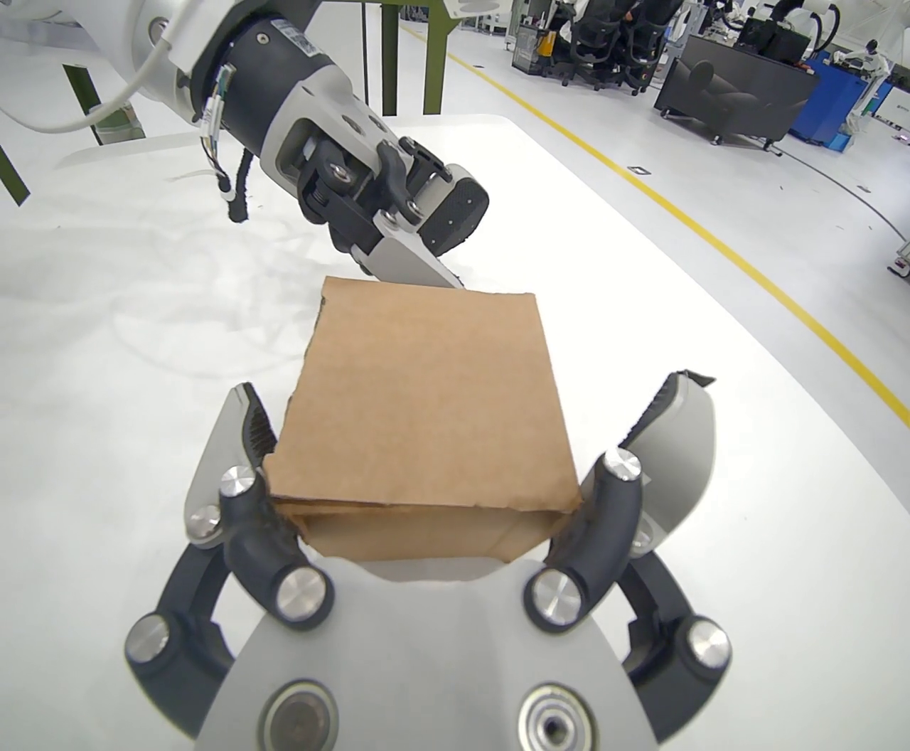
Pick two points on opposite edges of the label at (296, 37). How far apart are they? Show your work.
Real size ~ 2.2 cm
Endpoints: (275, 19), (317, 54)
Size in pixels = sqrt((317 - 275)**2 + (54 - 19)**2) = 55 px
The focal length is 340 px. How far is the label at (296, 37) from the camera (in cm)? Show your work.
Depth = focal length * real size / size in pixels = 340 * 2.2 / 55 = 13.6 cm
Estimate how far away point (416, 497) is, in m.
0.08
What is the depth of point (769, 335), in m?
1.18
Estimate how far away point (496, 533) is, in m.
0.09
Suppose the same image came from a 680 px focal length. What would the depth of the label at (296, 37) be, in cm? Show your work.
Depth = focal length * real size / size in pixels = 680 * 2.2 / 55 = 27.2 cm
